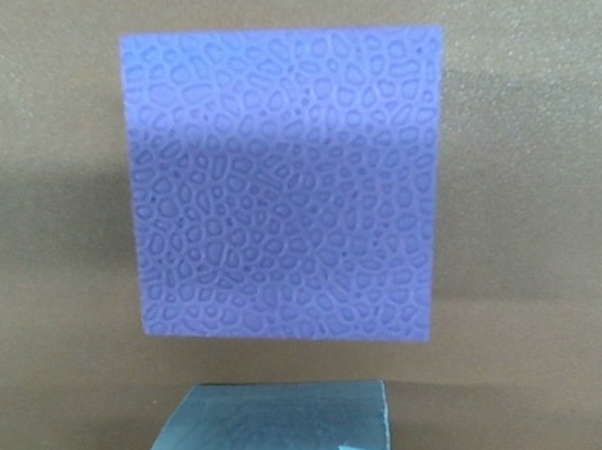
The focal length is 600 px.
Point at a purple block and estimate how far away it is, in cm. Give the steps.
Location: (285, 143)
Edges: (281, 31), (281, 337)
Size in pixels = 337 − 31 = 306 px
Actual size ≈ 5.8 cm
Depth = focal length × actual size / size in pixels = 600 × 5.8 / 306 = 11.4 cm
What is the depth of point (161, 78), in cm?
10.9
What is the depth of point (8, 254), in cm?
18.4
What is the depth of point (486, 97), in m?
0.158
